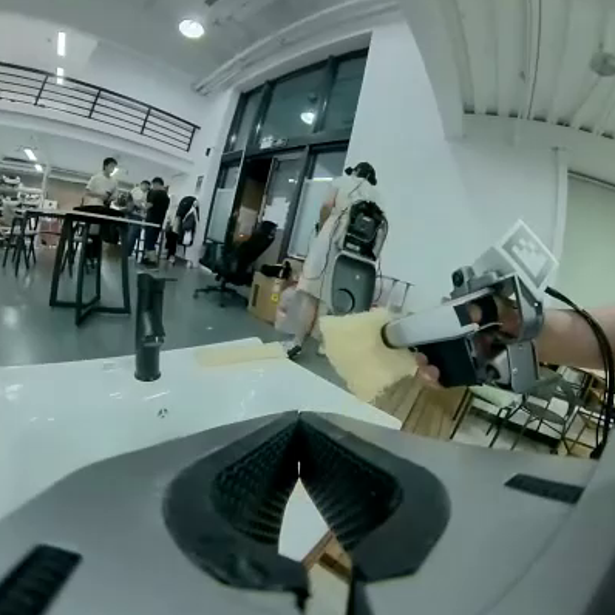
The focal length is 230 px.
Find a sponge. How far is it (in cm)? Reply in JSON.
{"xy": [365, 362], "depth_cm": 19.7}
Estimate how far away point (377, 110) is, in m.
2.35
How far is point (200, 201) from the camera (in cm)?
481.0
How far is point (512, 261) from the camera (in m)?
0.17
